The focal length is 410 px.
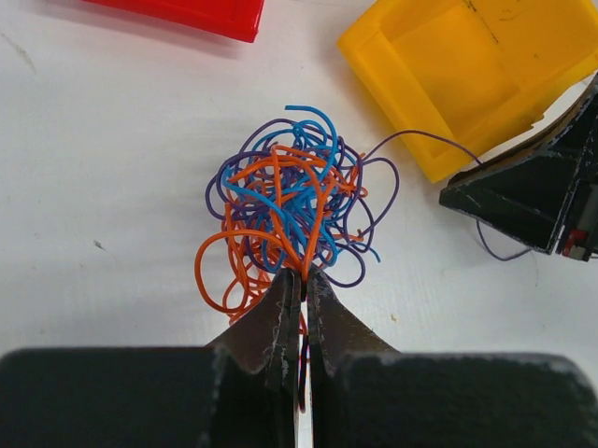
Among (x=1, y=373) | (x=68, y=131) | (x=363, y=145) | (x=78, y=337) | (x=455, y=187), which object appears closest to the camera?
(x=1, y=373)

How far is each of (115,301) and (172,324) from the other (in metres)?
0.033

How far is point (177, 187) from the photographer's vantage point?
248mm

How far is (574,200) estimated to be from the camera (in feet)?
0.728

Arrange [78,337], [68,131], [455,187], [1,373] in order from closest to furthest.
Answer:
[1,373] → [78,337] → [68,131] → [455,187]

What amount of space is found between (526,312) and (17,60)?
390 millimetres

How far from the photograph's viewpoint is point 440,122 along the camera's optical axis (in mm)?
270

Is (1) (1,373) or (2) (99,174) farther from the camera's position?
(2) (99,174)

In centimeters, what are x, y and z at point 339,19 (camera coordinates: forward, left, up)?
(31.9, -3.1, 16.2)

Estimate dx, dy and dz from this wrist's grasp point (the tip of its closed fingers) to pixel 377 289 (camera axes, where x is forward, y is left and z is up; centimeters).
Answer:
(12.9, -5.3, -2.6)

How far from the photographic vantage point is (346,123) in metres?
0.299

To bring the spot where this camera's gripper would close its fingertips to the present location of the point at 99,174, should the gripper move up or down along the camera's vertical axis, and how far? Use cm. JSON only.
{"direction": "up", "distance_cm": 4.8}

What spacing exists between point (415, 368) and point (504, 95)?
1.267 ft

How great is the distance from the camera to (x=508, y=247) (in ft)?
1.070

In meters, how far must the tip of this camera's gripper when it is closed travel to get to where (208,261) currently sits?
0.111

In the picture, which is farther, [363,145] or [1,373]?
[363,145]

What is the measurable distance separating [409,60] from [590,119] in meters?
0.163

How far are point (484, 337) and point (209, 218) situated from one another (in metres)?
0.219

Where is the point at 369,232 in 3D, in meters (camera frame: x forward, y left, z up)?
(0.285, -0.048, -0.006)

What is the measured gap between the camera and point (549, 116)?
36.4cm

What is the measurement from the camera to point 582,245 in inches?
8.89

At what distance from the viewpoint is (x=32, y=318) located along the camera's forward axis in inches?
8.23

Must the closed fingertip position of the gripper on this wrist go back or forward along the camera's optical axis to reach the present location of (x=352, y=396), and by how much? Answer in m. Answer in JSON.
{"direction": "back", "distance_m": 0.117}

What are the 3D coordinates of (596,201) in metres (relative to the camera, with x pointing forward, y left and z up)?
(0.213, -0.160, 0.012)

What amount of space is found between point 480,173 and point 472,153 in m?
0.014

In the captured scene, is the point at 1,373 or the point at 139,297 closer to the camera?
the point at 1,373

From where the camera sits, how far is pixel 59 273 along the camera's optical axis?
21.7 centimetres
